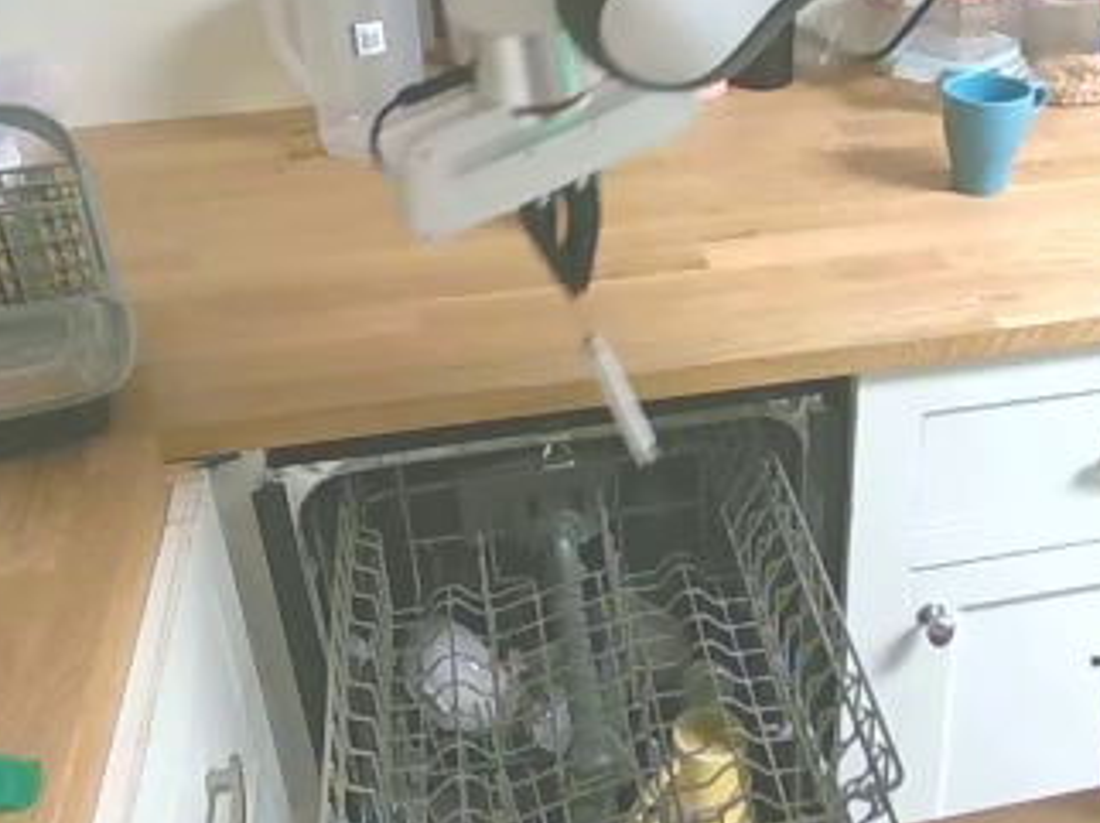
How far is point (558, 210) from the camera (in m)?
0.840
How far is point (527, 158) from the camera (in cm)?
79.4
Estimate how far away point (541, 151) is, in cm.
79.7
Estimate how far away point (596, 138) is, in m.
0.814
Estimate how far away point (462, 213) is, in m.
0.790
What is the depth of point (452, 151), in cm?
76.1
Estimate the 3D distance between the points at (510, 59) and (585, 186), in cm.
13.2
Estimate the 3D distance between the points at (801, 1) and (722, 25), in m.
0.037
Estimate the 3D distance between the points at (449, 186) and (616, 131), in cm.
11.1
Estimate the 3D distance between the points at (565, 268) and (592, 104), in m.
0.122
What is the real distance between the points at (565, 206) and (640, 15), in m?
0.254
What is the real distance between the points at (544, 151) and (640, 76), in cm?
18.5
